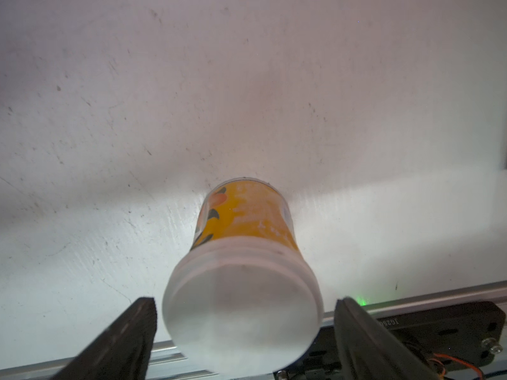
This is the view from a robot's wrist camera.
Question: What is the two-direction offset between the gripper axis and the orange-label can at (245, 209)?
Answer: left: 0.3 centimetres / up: 3.3 centimetres

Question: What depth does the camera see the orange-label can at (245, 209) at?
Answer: 10.4 centimetres

